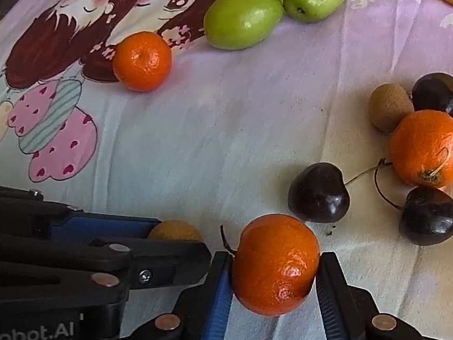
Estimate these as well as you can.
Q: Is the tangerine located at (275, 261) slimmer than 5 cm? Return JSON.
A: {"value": true}
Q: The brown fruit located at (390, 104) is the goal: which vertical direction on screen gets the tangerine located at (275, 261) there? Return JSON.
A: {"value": "up"}
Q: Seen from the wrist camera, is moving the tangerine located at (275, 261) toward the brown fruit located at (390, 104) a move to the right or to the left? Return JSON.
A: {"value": "right"}
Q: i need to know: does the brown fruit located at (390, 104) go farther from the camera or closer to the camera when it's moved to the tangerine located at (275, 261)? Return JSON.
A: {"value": "closer"}
